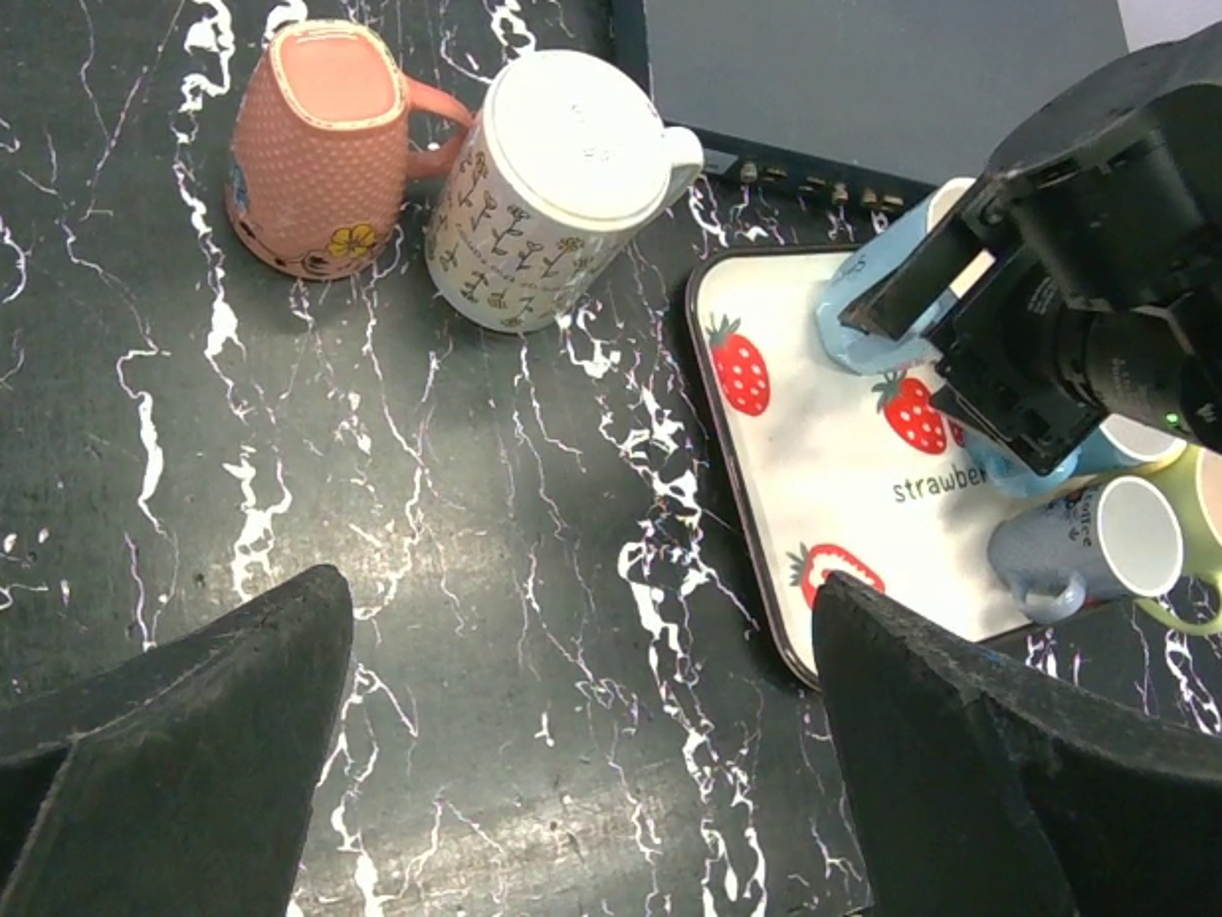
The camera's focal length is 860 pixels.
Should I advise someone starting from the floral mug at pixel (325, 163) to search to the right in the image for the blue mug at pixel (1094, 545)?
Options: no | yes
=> yes
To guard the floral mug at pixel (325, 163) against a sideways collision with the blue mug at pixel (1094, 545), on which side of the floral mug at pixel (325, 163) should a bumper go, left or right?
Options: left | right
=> right
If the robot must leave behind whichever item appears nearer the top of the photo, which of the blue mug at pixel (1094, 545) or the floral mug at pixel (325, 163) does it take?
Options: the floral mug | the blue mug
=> the blue mug
